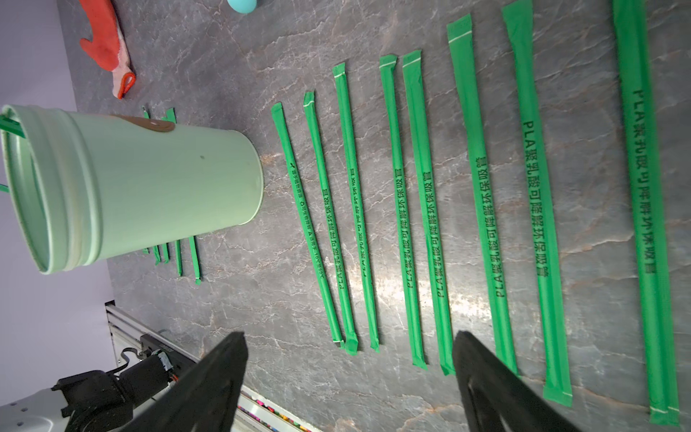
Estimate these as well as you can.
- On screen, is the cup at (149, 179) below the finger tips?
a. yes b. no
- b
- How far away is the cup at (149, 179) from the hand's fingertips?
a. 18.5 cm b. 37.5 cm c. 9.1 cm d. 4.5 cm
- a
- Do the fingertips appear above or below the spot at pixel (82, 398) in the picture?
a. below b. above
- b
